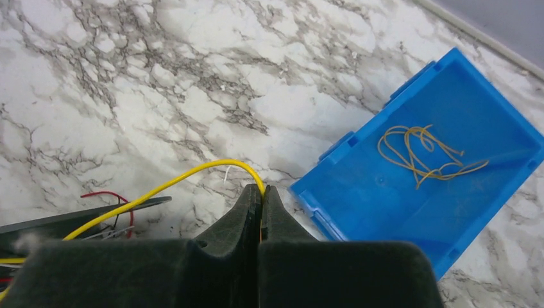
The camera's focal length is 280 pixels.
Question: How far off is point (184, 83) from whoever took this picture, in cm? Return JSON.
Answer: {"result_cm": 38.3}

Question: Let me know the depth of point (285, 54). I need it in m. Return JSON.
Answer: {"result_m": 0.409}

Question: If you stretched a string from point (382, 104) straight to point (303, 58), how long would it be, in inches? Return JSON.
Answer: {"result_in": 5.4}

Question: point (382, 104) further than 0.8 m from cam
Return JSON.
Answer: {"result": false}

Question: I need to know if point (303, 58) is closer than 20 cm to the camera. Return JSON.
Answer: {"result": false}

